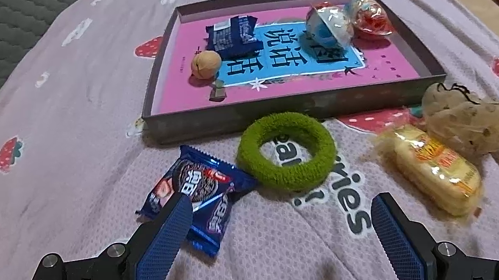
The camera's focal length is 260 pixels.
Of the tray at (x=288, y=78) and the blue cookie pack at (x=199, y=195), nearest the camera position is the blue cookie pack.
